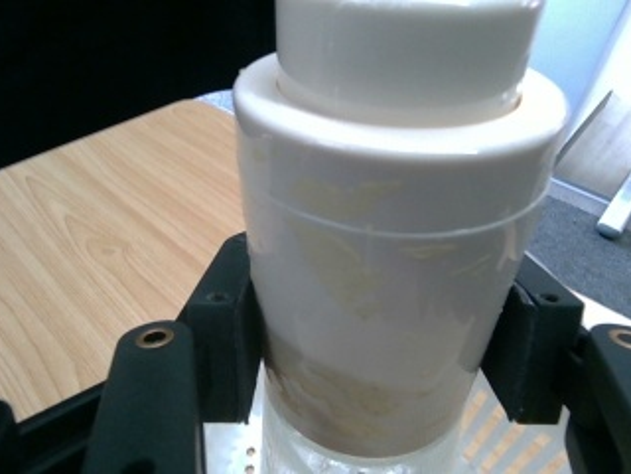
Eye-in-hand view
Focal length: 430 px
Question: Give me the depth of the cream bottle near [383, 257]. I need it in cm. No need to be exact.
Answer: 6 cm

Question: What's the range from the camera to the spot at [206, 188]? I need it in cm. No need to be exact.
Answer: 38 cm

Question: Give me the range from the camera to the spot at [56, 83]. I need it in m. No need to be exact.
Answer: 1.08 m

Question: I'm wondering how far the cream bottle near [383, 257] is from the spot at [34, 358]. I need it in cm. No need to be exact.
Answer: 28 cm

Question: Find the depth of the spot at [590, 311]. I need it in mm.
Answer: 295 mm

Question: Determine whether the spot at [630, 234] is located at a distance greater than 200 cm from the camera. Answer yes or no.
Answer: No

